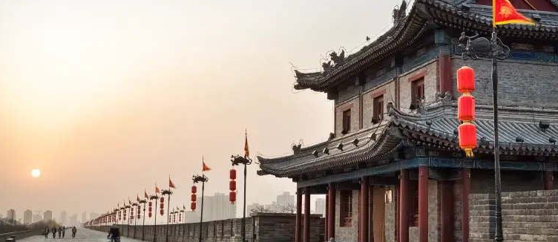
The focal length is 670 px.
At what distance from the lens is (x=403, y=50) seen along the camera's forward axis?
23523 millimetres

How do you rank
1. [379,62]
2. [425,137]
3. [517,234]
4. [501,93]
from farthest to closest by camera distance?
1. [379,62]
2. [501,93]
3. [425,137]
4. [517,234]

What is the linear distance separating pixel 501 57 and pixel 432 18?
6546 millimetres

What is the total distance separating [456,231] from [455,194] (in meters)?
1.15

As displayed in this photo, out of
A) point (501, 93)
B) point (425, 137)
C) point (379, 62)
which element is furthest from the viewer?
point (379, 62)

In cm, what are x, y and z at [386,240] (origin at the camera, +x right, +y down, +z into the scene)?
(388, 432, 2409)

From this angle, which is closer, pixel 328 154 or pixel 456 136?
pixel 456 136

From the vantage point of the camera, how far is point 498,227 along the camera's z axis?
1313 cm

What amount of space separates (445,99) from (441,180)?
8.56ft

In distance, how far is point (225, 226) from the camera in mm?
37269

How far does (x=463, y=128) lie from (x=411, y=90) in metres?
7.49

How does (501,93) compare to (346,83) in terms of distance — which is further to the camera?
(346,83)

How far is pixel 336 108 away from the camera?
3032cm

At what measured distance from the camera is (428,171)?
19.1 metres

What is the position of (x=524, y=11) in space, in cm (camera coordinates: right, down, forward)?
(847, -378, 2271)

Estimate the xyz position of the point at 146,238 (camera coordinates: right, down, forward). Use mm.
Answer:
(-14321, 12804, 74403)

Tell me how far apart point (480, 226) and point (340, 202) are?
1351 centimetres

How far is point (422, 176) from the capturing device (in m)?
19.0

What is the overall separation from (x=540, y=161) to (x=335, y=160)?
7.00m

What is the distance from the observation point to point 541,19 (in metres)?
22.2

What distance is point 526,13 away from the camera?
22629mm

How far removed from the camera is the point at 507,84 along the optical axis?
21.7m

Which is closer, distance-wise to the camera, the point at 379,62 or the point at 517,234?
the point at 517,234
